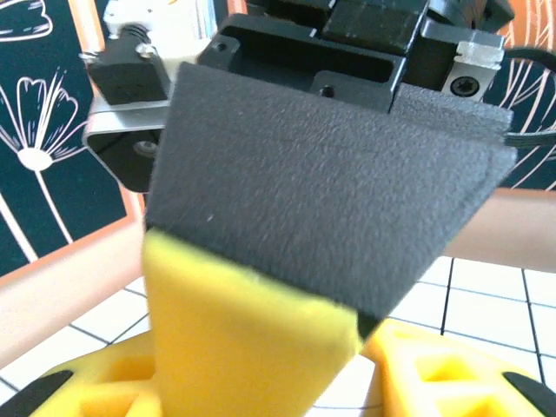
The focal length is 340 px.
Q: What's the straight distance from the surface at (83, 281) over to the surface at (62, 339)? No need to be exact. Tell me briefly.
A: 94 millimetres or so.
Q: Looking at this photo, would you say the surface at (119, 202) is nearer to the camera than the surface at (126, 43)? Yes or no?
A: No.
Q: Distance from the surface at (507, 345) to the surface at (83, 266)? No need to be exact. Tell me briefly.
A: Just about 606 millimetres.
